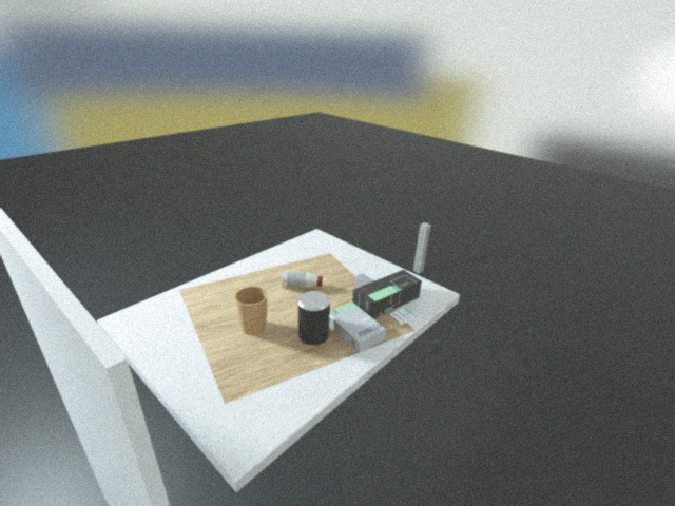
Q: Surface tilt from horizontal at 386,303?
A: 89 deg.
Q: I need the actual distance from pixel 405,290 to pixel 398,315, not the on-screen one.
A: 7.3 centimetres.
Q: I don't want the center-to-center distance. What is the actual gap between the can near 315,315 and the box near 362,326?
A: 1.6 centimetres.
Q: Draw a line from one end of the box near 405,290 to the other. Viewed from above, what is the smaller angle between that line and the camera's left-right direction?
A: 37 deg.
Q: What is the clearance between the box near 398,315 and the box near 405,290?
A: 1.2 centimetres.
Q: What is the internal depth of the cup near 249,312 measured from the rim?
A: 9.3 centimetres.
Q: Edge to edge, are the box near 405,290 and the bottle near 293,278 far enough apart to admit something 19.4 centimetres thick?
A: No.
